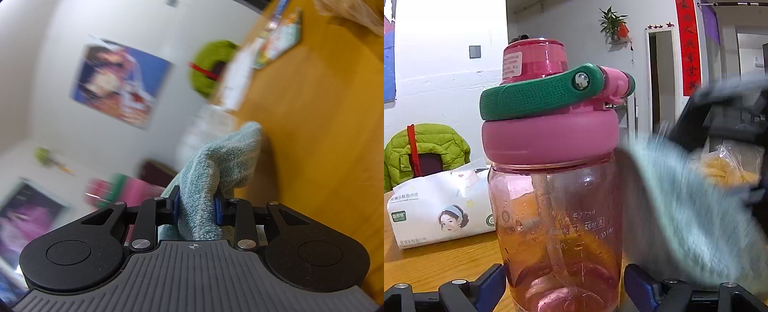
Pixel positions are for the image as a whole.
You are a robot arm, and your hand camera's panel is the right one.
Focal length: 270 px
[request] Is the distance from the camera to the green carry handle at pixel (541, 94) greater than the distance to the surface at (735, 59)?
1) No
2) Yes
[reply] 1
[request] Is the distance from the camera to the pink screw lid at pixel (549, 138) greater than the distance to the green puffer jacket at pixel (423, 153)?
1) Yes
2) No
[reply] 2
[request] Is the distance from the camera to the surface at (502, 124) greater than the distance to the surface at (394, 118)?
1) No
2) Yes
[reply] 1
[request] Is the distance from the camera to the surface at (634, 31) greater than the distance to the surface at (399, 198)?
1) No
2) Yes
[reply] 2
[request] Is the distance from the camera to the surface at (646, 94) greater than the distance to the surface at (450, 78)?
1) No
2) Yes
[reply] 2
